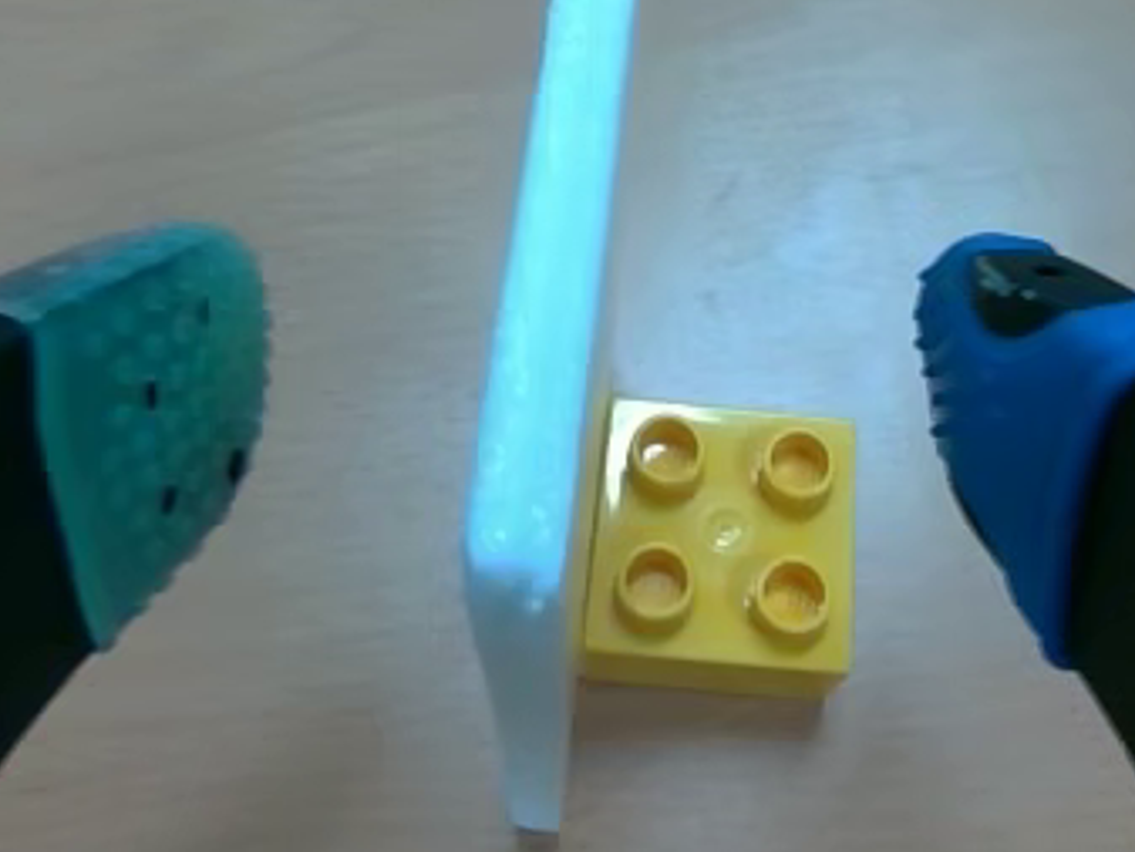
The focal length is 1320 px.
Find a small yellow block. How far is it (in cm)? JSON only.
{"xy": [719, 543], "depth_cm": 16.7}
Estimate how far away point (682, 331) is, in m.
0.204
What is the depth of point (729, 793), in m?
0.175
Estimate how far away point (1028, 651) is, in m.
0.187
